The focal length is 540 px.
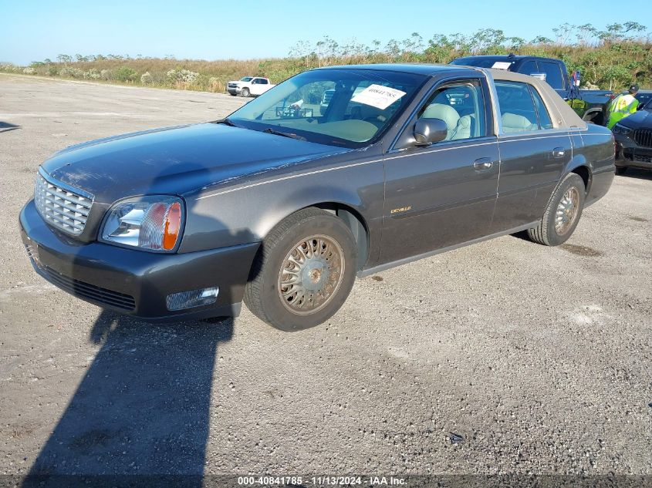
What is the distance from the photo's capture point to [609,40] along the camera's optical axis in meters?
37.9

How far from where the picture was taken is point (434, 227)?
13.0ft

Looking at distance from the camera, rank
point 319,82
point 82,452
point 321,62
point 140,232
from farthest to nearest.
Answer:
point 321,62 → point 319,82 → point 140,232 → point 82,452

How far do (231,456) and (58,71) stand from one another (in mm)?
72345

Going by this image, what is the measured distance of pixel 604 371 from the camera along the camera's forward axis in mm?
3148

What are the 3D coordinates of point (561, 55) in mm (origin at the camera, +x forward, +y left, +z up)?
(36719, -15949, 12812)

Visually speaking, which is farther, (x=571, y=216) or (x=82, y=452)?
(x=571, y=216)

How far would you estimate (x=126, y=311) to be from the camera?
280cm

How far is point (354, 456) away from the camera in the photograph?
7.61 ft

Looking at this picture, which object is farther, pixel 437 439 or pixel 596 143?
pixel 596 143

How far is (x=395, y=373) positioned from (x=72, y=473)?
1.64 meters

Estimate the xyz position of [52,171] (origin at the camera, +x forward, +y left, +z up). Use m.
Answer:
(3.30, 1.67, 0.44)

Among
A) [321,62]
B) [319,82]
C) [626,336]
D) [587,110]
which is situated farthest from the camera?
[321,62]

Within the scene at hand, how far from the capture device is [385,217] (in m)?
3.59

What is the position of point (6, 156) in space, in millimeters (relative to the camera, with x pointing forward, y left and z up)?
(8594, 5067, 1395)

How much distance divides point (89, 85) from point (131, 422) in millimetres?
41245

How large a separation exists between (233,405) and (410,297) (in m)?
1.80

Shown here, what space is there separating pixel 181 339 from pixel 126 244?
29.2 inches

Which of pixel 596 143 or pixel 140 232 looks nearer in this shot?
pixel 140 232

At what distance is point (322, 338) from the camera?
132 inches

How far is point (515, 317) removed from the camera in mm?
3805

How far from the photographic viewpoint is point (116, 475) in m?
2.14

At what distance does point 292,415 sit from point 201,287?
0.81 metres
